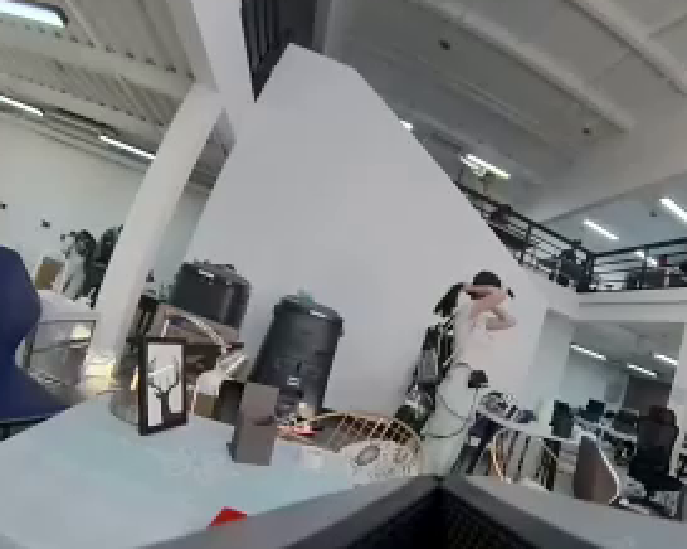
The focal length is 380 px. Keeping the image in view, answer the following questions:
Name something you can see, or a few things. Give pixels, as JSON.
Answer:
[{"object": "red tray", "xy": [227, 517]}]

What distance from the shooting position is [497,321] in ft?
7.442

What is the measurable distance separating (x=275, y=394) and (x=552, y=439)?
1.741 metres

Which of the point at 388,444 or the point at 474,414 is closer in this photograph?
the point at 388,444

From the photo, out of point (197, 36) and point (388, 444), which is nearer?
point (388, 444)

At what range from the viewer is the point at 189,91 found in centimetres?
290.2

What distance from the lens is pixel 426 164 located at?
12.669 feet

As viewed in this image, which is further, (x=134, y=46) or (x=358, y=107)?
(x=358, y=107)

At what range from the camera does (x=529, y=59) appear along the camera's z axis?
176.77 inches

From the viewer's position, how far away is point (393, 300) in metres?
3.623

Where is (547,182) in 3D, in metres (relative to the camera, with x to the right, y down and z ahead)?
(3.614, -1.719, 6.125)

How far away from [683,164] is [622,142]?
1.278 m

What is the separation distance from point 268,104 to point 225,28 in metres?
1.265

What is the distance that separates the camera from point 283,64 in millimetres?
3806

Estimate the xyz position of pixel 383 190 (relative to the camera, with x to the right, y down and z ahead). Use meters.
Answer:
(0.385, -0.843, 3.747)

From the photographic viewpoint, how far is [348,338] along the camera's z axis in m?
3.516

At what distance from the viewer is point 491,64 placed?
4944 millimetres

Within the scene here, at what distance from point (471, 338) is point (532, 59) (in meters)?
4.507
